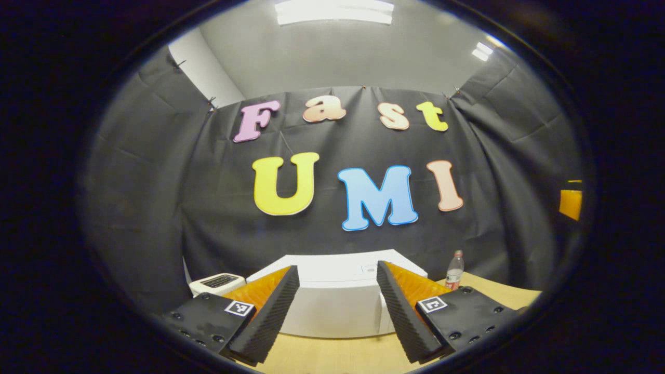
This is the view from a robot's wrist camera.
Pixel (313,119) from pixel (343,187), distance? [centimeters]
50.3
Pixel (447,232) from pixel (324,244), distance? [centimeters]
63.5
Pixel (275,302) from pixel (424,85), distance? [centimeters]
287.1
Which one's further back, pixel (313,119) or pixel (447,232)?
pixel (313,119)
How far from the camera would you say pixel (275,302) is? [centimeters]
8.0
